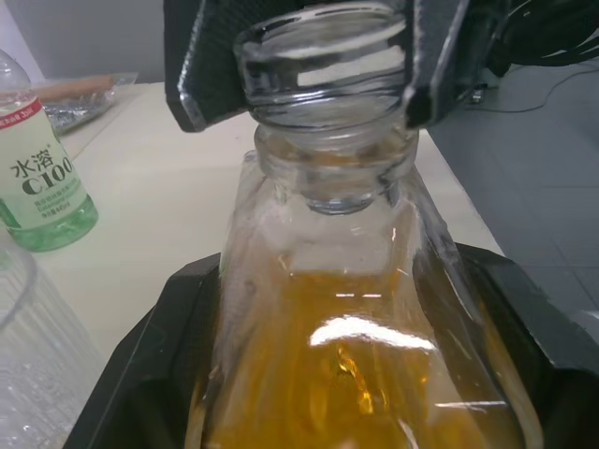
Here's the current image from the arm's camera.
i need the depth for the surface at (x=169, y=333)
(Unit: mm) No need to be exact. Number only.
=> 62
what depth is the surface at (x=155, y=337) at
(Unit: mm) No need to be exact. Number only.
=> 61
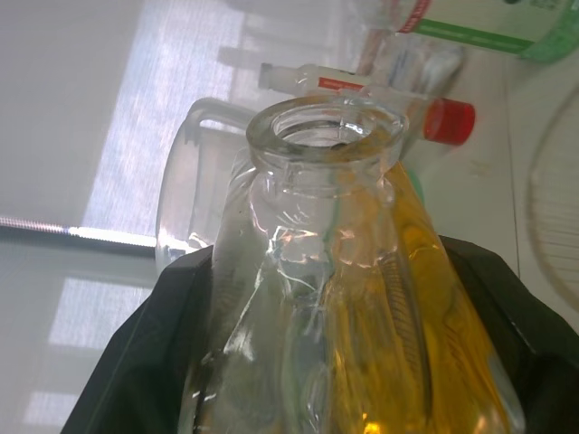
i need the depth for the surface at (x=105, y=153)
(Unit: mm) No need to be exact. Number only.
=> 743
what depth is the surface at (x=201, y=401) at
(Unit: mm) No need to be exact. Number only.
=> 65
